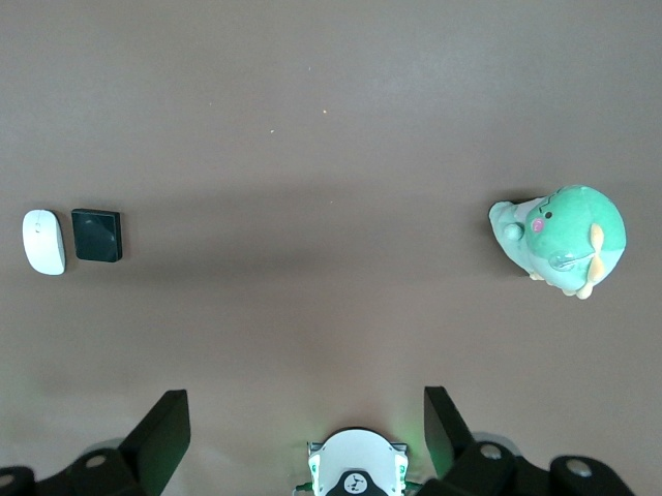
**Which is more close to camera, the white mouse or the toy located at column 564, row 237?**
The toy

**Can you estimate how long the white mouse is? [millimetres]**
Approx. 113 mm

